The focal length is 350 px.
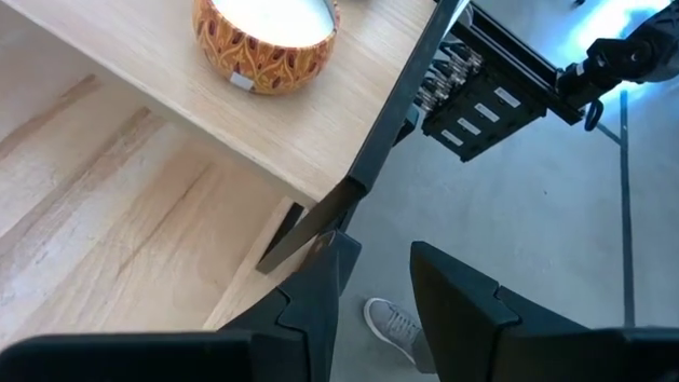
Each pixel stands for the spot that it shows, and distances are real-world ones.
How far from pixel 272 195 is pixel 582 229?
2098mm

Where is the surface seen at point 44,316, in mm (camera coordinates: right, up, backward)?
(-190, -81, -222)

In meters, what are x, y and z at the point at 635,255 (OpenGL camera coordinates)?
(1.703, -0.370, -1.985)

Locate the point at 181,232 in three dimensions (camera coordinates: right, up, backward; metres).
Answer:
(-0.124, -0.033, -0.274)

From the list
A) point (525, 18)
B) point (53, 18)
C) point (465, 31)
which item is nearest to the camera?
point (53, 18)

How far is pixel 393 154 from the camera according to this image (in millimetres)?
1548

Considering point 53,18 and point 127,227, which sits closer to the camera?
point 53,18

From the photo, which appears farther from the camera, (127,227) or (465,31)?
(465,31)

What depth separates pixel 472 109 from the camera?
23.83 inches

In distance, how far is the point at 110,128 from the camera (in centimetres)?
28.1

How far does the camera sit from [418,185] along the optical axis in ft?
5.034

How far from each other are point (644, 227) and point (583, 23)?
1.946 metres

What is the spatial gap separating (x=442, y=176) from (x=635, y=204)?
1530 mm

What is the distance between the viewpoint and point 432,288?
0.086 m

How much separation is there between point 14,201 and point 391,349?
1.176 metres

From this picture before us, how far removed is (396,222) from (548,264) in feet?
2.797

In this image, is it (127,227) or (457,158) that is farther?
(457,158)

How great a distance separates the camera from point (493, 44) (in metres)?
0.532

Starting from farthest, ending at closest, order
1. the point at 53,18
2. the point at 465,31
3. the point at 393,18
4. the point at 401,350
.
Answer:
the point at 401,350 > the point at 465,31 > the point at 393,18 > the point at 53,18

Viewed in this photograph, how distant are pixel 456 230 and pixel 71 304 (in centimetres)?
146.7

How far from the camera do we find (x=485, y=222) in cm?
160.8

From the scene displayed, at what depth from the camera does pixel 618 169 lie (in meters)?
2.274

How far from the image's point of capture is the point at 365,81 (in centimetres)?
20.2
